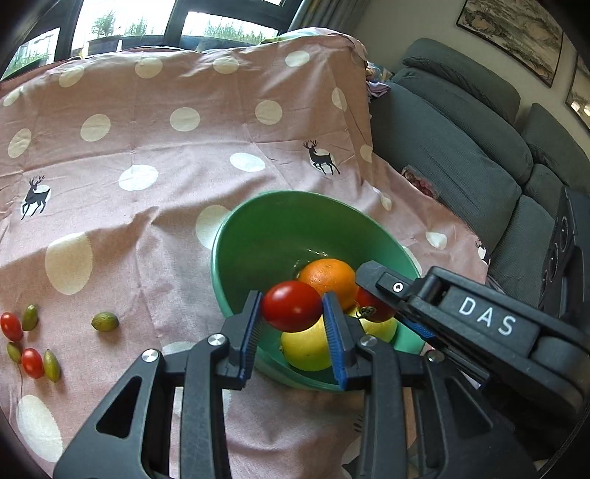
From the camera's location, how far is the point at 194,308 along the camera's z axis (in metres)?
0.161

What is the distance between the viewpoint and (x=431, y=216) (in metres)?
0.507

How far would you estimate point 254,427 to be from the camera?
110mm

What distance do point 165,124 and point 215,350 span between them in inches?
17.64

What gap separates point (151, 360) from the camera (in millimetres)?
61

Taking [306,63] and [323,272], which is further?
[306,63]

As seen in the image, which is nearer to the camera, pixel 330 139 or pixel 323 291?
pixel 323 291

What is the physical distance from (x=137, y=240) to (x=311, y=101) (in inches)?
19.03

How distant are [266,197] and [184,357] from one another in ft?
0.546

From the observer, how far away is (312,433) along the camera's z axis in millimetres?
119

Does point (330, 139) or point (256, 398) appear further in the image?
point (330, 139)

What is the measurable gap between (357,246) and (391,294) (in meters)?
0.159

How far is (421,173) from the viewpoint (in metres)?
0.536

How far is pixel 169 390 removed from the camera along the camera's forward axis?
0.200 ft

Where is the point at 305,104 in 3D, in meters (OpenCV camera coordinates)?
(0.023, -0.330, 0.474)

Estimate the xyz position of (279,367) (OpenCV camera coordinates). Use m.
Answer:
(-0.009, 0.068, 0.109)

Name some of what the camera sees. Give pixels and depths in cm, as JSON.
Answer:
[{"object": "red cherry tomato", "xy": [291, 306], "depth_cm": 10.8}, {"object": "green bowl", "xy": [254, 235], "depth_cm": 21.7}, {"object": "grey sofa", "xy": [461, 147], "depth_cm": 52.2}, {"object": "yellow lemon", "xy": [306, 345], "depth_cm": 15.4}, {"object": "cloth", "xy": [147, 147], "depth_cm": 31.5}]

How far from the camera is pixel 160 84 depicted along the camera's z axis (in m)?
0.332
